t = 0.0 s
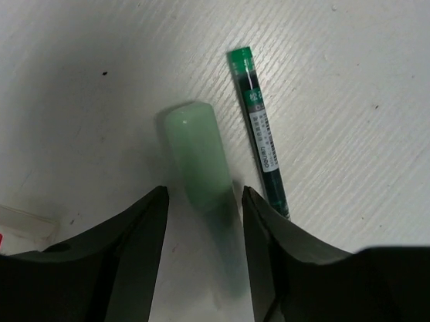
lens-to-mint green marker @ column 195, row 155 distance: 14.1 centimeters
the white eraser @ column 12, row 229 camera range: 13.2 centimeters
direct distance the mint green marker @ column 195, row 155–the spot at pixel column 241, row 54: 5.0 centimeters
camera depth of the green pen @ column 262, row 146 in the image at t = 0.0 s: 14.5 centimeters
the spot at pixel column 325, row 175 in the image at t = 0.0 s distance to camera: 16.1 centimeters
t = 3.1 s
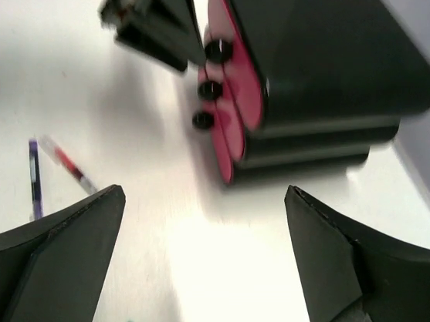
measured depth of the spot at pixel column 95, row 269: 11.7 centimeters
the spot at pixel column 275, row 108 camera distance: 25.5 centimeters
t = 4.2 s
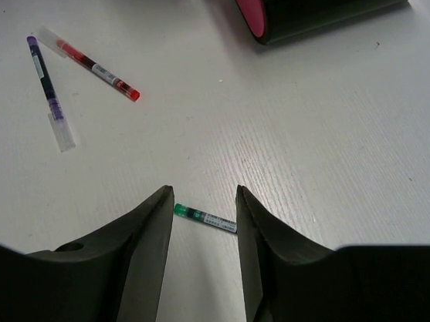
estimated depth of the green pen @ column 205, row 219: 26.9 centimeters
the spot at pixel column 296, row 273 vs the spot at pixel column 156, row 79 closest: The spot at pixel column 296, row 273
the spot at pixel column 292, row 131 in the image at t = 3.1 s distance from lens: 28.3 centimeters
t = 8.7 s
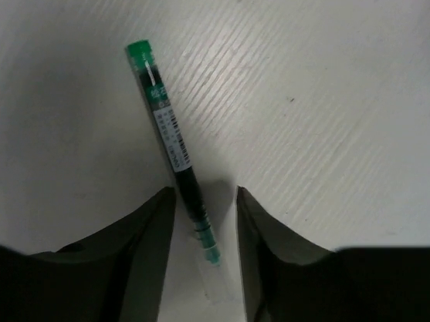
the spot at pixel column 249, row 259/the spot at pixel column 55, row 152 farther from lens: The spot at pixel column 55, row 152
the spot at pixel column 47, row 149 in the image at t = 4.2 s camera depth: 29.7 centimeters
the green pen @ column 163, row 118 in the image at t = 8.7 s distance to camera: 13.5 centimeters
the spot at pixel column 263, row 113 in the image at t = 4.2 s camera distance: 30.6 centimeters
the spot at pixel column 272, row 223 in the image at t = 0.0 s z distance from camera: 9.8 centimeters
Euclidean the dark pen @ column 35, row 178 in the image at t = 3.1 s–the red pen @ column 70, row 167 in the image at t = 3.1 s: 4.1 centimeters
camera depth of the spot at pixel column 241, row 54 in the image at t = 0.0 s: 13.4 centimeters
